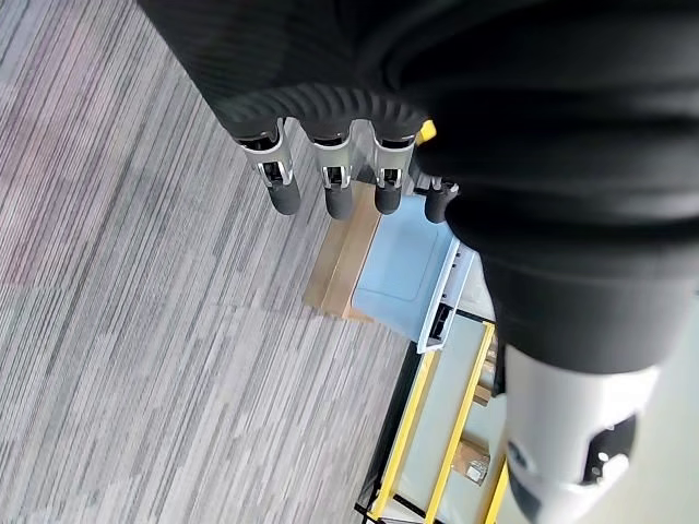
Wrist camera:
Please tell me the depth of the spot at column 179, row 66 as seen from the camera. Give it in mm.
Around 566 mm

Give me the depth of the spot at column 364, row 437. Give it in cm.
Around 189.4 cm

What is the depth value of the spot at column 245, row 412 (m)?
Around 0.975 m

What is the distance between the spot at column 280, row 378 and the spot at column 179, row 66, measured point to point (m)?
Around 0.829 m

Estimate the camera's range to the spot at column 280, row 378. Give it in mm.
Around 1067 mm

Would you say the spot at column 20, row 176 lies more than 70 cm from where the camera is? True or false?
False

